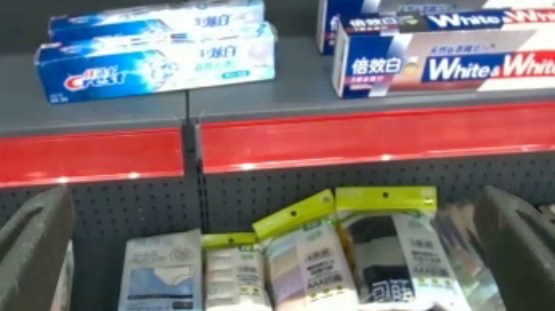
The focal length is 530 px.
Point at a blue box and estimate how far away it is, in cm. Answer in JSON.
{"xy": [109, 66], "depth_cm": 43.7}
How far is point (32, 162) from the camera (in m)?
0.425
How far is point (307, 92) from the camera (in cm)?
45.0
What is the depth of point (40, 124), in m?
0.426
